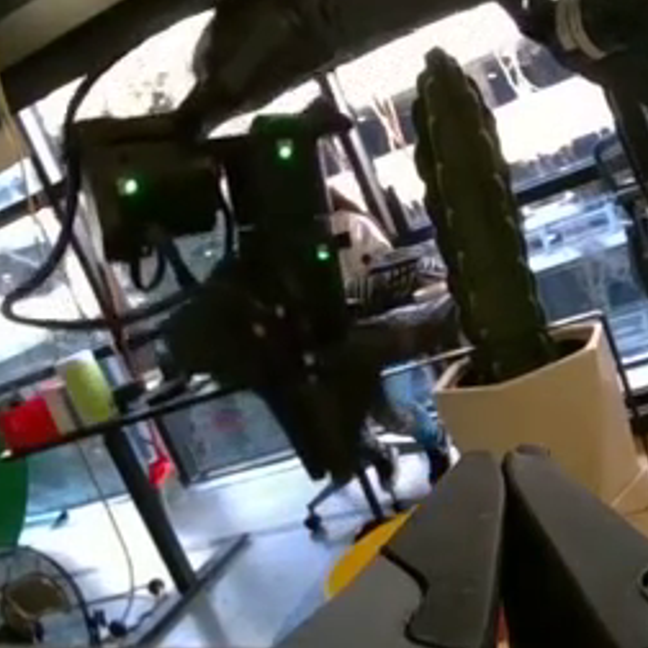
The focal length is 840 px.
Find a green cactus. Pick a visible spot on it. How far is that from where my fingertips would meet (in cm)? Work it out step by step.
Where the fingertips would meet: pixel (501, 482), depth ≈ 11.0 cm
Green cactus: pixel (471, 204), depth ≈ 57.6 cm
Forward = object depth - fingertip depth = 57.6 - 11.0 = 46.6 cm
Right of the fingertips ≈ 2.3 cm
Down from the fingertips ≈ -11.1 cm
Distance = sqrt(forward^2 + right^2 + down^2) = sqrt(46.6^2 + 2.3^2 + (-11.1)^2) = 48.0 cm
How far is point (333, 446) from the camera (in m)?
0.497
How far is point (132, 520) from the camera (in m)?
3.298
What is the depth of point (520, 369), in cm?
60.5
